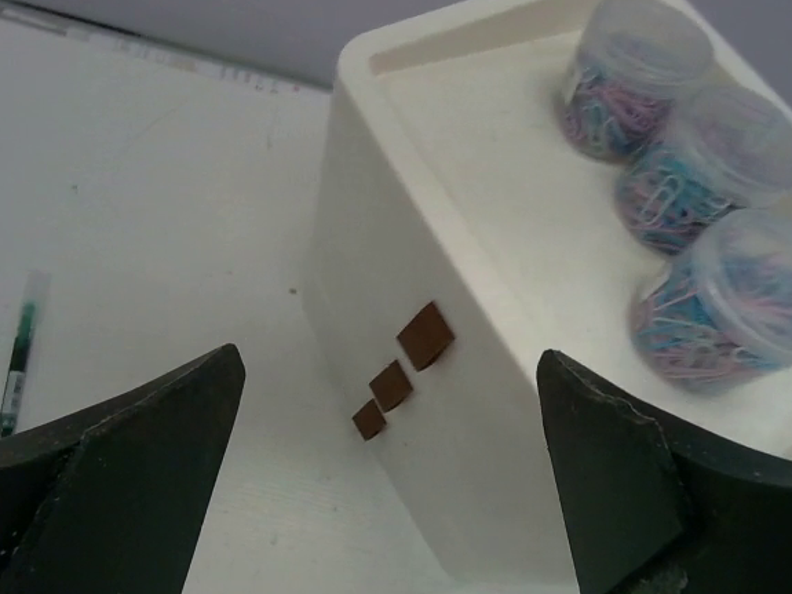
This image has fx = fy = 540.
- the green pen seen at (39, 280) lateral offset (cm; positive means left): 29
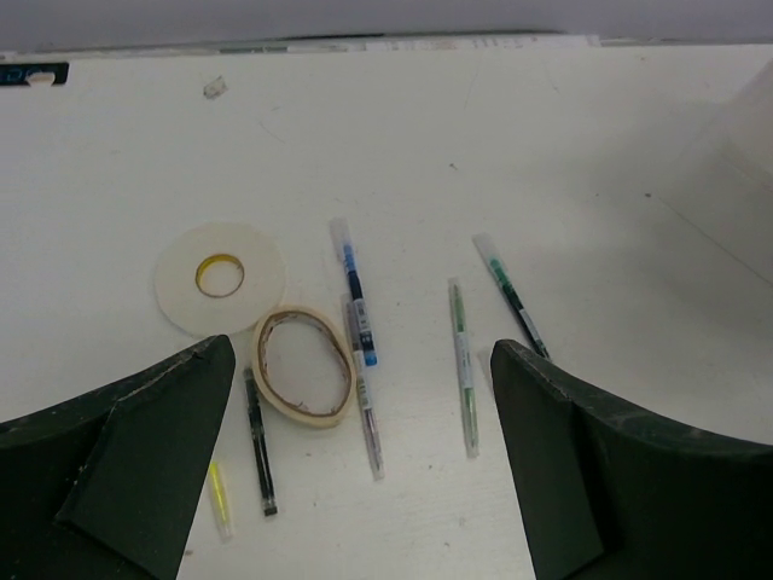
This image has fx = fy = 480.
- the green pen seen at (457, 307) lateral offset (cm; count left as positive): -7
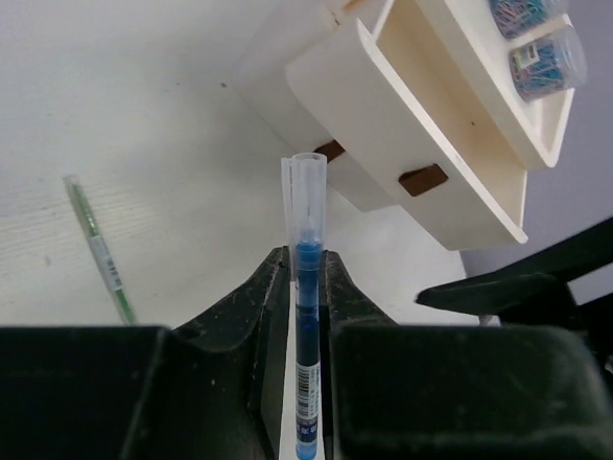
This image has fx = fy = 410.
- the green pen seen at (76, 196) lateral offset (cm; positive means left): 20
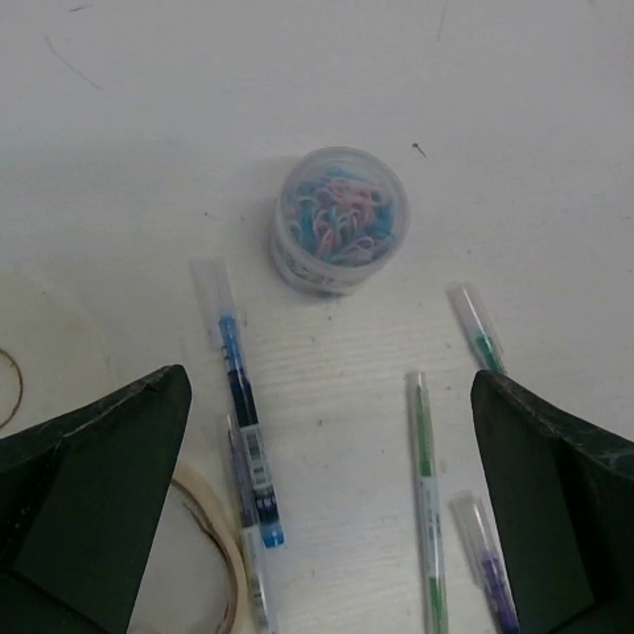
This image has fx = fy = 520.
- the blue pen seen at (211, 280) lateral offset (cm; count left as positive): 6
